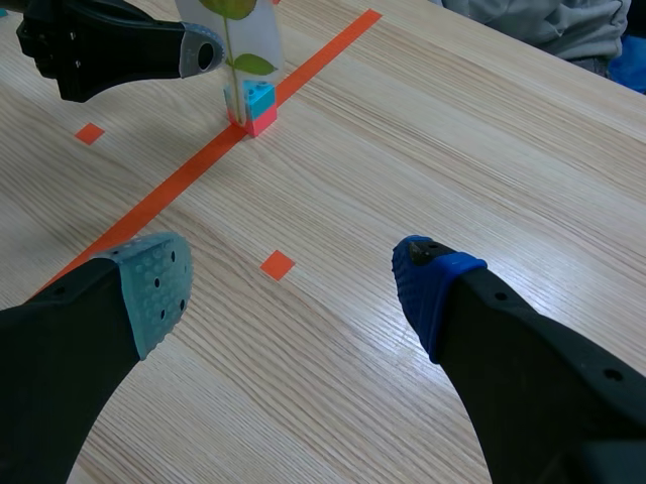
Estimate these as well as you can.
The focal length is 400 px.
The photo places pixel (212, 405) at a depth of 254 mm.
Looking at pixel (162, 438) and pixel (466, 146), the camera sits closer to pixel (162, 438).
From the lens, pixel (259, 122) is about 359 mm away.
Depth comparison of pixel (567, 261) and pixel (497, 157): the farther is pixel (497, 157).
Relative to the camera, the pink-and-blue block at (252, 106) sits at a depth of 339 mm.
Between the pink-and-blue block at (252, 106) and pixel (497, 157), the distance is 230 mm.
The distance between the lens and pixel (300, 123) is 377 mm.
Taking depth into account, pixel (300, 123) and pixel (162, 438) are 281 mm apart.
